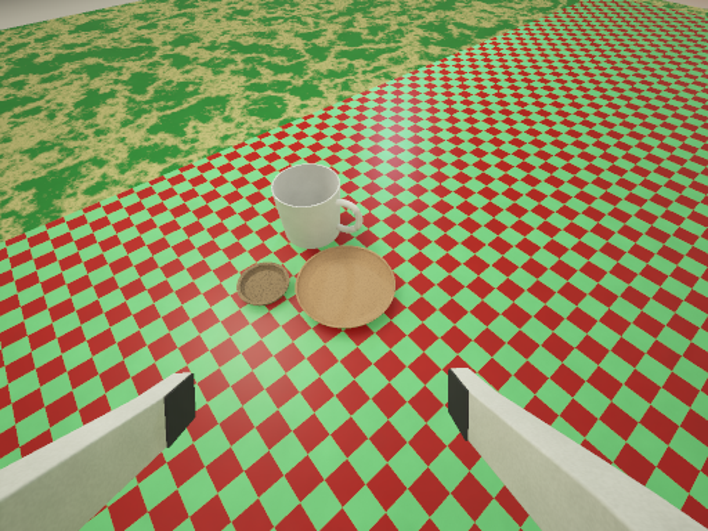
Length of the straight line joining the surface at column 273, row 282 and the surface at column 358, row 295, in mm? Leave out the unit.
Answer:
121
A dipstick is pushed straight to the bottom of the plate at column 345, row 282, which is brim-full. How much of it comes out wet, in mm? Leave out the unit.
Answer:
11
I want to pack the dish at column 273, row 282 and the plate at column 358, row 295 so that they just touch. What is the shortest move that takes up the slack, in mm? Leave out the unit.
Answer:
10
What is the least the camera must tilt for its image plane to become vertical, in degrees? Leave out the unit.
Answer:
52
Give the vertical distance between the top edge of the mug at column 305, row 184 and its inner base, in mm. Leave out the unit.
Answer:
81
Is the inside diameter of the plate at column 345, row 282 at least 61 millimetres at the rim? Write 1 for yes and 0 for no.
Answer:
1
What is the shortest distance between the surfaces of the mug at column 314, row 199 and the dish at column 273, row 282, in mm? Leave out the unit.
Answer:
47
